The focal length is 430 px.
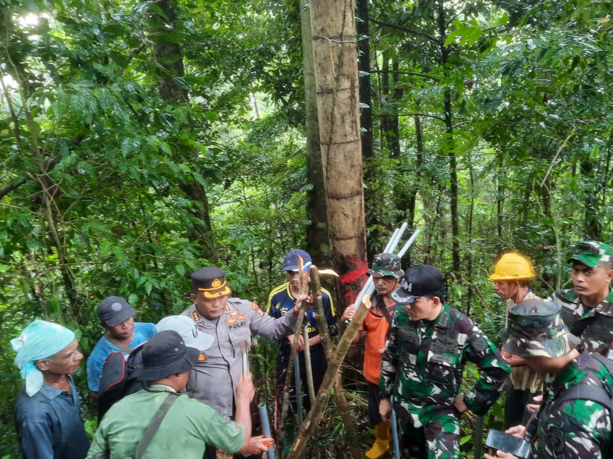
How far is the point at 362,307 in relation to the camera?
243 centimetres

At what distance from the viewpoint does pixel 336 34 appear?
3.22 meters

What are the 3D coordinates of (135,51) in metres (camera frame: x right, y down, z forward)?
(-1.81, -1.89, 4.74)

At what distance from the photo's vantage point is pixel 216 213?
939cm

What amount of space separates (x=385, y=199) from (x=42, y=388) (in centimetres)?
410

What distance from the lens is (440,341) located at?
9.65 ft

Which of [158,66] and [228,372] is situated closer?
[228,372]

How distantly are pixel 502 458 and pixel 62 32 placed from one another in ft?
18.6

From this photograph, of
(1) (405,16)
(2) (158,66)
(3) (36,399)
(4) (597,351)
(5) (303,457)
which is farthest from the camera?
(1) (405,16)

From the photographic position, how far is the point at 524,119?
4.80 metres

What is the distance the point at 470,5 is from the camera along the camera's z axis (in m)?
6.36

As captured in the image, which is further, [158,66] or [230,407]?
[158,66]

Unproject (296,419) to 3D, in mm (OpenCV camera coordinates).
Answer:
(-97, 1857, 4197)

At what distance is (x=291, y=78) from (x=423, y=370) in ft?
16.3

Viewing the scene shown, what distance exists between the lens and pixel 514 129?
16.3ft

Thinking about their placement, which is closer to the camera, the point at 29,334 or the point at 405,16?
the point at 29,334

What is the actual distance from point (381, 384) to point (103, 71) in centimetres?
340

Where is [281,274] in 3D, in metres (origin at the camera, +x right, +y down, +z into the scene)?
(-0.35, 0.65, 6.20)

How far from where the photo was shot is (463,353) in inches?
116

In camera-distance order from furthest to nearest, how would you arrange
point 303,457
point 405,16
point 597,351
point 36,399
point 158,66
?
point 405,16 → point 158,66 → point 303,457 → point 597,351 → point 36,399

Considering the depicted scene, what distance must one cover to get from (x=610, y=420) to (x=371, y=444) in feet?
8.91

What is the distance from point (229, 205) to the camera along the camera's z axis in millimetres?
10661

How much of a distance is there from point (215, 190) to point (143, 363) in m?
6.02
